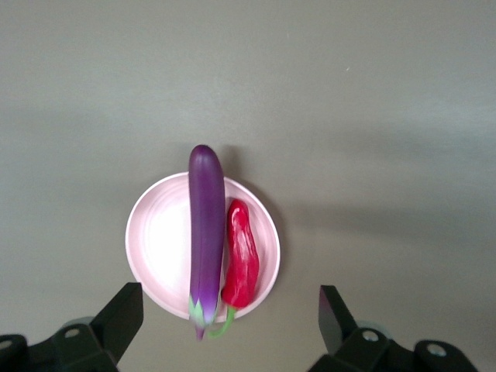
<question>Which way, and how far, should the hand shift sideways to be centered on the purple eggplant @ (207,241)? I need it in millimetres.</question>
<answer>38 left</answer>
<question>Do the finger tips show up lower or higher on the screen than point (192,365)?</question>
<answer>higher</answer>
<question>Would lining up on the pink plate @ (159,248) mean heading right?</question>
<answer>no</answer>
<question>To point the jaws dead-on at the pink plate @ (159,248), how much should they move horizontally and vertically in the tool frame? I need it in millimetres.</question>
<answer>112 left; 38 down</answer>
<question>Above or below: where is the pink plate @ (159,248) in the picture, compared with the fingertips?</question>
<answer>above</answer>
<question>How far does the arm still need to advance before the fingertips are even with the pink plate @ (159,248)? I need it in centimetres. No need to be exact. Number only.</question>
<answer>24</answer>
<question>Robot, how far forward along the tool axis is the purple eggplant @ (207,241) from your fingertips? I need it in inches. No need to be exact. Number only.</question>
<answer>7</answer>
